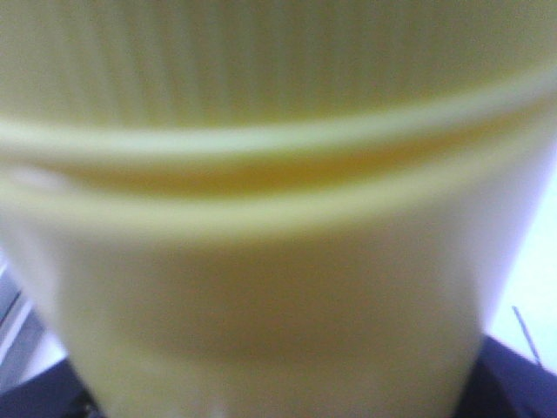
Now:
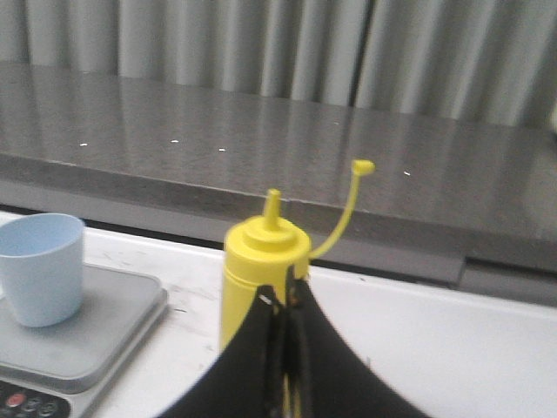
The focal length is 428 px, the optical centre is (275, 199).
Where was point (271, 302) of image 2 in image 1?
on the gripper
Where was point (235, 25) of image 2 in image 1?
out of view
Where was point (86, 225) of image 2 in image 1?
out of view
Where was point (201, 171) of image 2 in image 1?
out of view
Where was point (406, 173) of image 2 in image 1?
out of view
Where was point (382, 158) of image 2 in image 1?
out of view
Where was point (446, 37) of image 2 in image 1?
out of view
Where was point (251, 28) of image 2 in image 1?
out of view
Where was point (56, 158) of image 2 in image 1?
out of view
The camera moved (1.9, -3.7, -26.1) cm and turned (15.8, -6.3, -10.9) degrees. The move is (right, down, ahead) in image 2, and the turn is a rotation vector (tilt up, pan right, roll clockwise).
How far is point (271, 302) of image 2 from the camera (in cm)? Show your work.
Match in image 1: it moves with the camera, so can't triangulate
Depth ≈ 10.0 cm
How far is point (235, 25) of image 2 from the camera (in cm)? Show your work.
Match in image 1: out of view, so can't triangulate
Depth ≈ 107.9 cm
